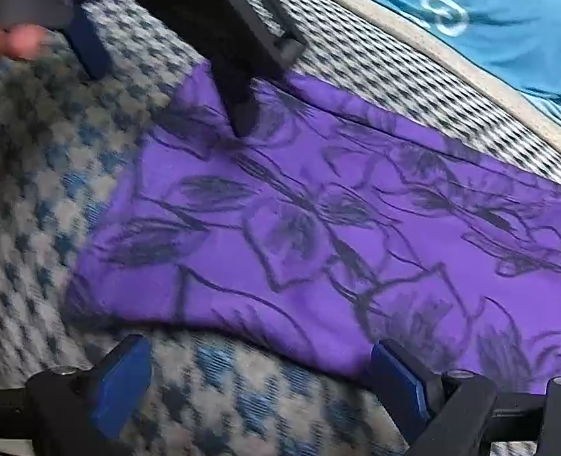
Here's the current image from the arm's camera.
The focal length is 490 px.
Point (340, 78) is more remote from the camera than point (81, 219) by 0.226 meters.
Comparing point (301, 442) and point (33, 278), the more distant object is point (33, 278).
distance from point (340, 78) to point (301, 442) is roughly 0.349 meters
Going straight from point (206, 98) to point (325, 284) covers 0.122 meters.
The distance from the camera to point (321, 455) is 0.164 meters.
